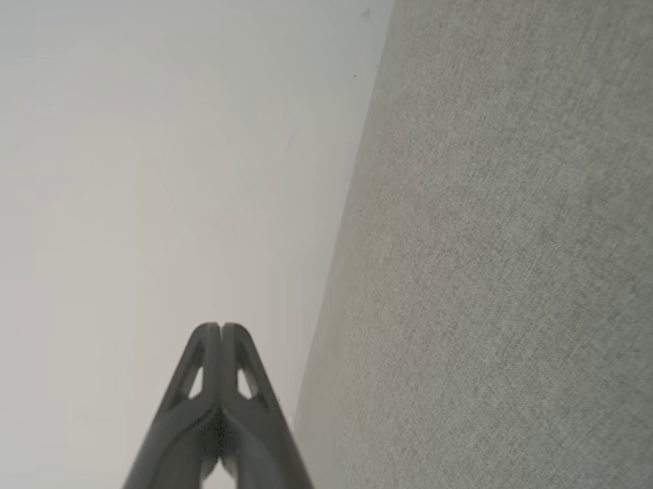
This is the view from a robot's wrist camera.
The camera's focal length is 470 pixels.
the spot at x=602, y=255 observed depth ... 163 mm
the spot at x=602, y=255 / the spot at x=245, y=158 distance ... 446 mm
measured distance the spot at x=38, y=390 to the spot at x=68, y=237 ... 247 mm
